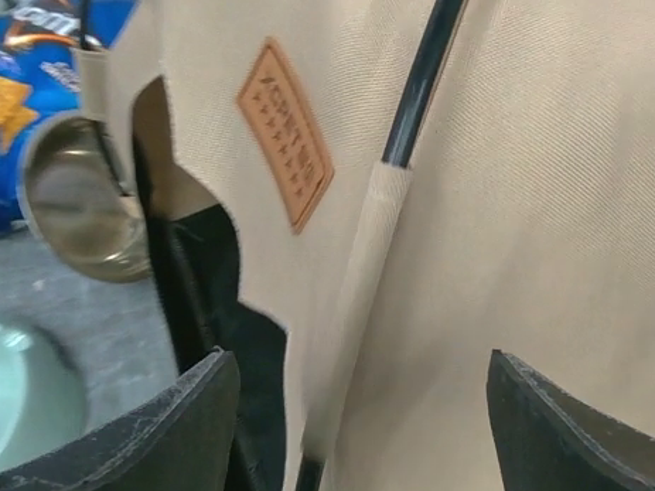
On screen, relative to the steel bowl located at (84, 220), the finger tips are lower.
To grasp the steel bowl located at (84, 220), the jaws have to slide left.
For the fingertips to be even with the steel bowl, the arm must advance 258 mm.
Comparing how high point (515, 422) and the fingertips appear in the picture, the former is lower.
